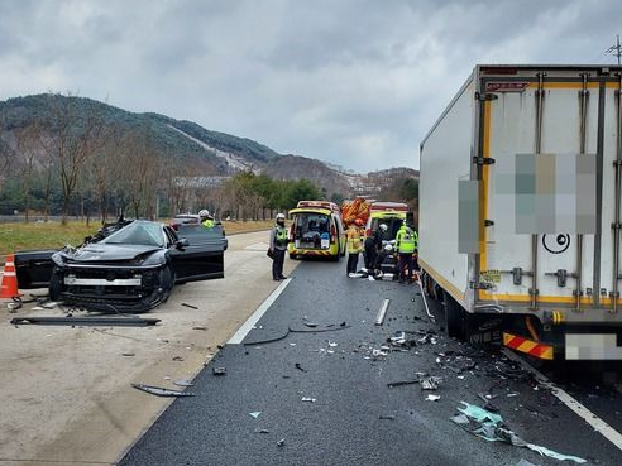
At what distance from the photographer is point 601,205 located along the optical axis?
17.6 ft

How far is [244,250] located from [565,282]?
21284 millimetres

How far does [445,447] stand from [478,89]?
3.28 meters

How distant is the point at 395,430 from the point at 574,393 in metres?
2.16

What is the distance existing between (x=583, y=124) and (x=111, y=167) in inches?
1386

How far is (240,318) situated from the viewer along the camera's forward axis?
9.57 meters

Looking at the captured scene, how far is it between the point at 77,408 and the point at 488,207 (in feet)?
13.6

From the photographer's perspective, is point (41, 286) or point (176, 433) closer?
point (176, 433)

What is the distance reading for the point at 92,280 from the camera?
9174 millimetres

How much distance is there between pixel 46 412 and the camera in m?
4.98

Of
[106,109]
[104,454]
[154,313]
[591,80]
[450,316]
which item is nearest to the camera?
[104,454]

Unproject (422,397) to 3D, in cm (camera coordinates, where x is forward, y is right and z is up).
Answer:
(551, 106, -156)

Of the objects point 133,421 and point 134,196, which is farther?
point 134,196

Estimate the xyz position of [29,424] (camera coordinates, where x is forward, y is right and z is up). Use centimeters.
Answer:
(468, -218, -149)

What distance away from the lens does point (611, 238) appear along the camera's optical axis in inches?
212

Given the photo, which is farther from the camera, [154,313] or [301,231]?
[301,231]

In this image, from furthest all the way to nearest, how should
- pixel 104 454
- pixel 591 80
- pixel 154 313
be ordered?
pixel 154 313
pixel 591 80
pixel 104 454

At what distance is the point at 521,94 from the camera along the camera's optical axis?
5481 mm

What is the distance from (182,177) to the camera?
5657 centimetres

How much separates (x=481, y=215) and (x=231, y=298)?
23.4ft

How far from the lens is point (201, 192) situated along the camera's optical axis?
70.3m

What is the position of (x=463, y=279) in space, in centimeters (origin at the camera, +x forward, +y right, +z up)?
(598, 158, -49)

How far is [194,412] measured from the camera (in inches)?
197
